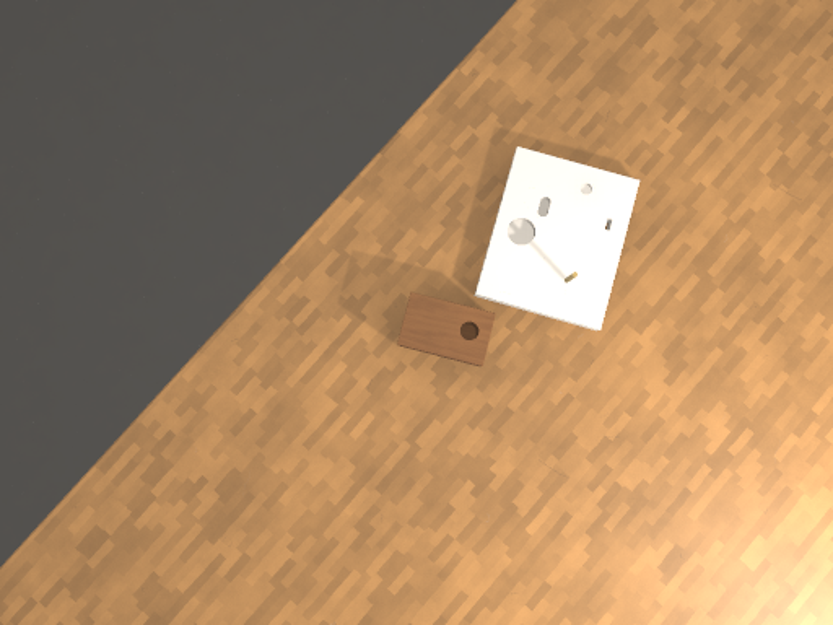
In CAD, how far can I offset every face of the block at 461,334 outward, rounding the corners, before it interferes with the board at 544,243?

1.4 cm

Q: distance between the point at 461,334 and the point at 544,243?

11.7 cm

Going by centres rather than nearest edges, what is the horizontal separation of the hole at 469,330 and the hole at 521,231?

10.9 cm

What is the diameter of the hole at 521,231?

2.7 cm

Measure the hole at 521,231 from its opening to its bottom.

0.8 cm

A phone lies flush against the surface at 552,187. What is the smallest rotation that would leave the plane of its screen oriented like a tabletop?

1 degree

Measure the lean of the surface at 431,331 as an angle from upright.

90 degrees

